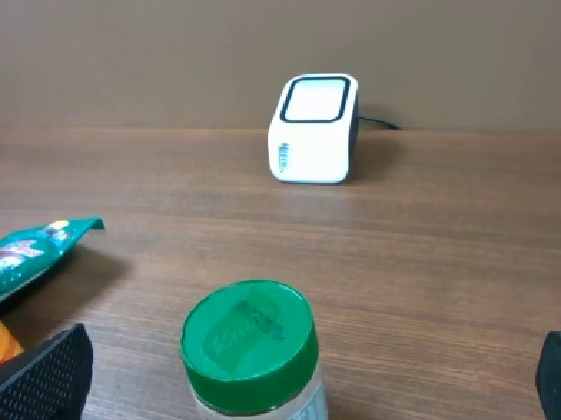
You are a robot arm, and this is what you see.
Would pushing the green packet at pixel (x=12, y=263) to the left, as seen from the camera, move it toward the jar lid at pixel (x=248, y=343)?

no

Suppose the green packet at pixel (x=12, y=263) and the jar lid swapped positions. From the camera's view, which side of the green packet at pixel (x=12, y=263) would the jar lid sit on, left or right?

left

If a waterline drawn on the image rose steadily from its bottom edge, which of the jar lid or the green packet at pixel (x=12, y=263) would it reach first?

the jar lid

